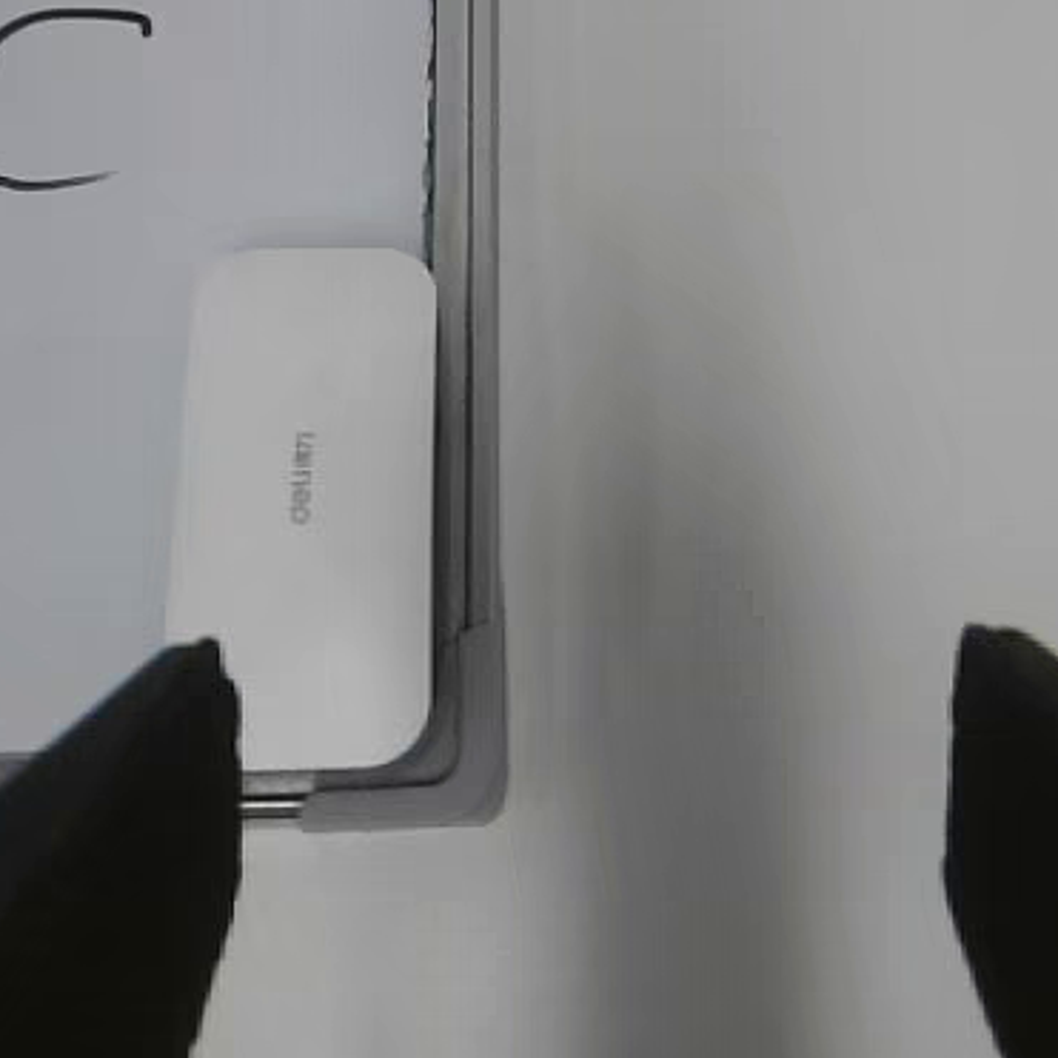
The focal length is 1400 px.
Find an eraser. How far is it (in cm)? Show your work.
Position in the image: (309, 526)
Edges: (296, 769), (304, 250)
Span in pixels = sqrt((304 - 296)^2 + (769 - 250)^2) = 519 px
Actual span ≈ 13.5 cm
Distance from the camera = focal length * actual span / span in pixels = 1400 * 13.5 / 519 = 36.4 cm
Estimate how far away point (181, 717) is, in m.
0.101
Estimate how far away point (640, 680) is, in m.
0.363
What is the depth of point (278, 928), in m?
0.342
